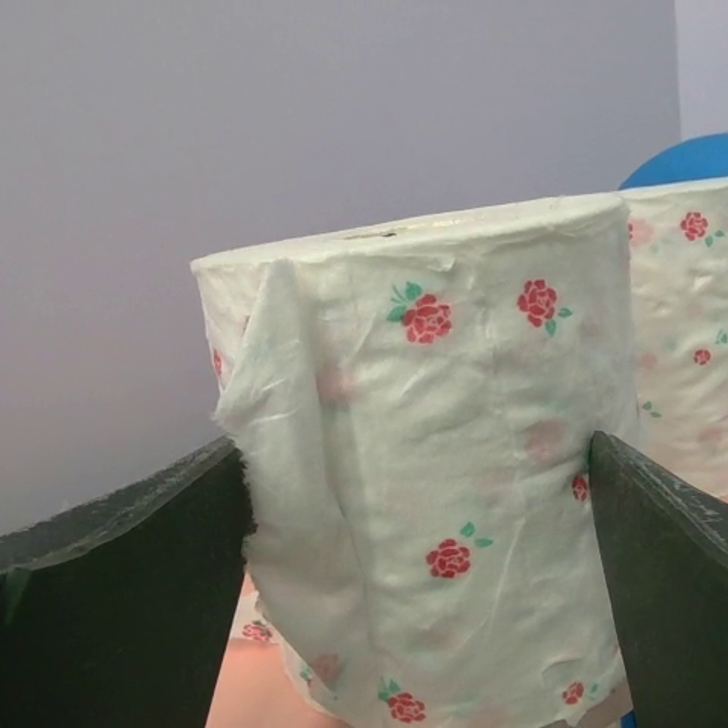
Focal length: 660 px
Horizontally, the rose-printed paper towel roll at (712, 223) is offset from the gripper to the right.
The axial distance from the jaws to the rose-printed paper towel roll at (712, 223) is 0.098 m.
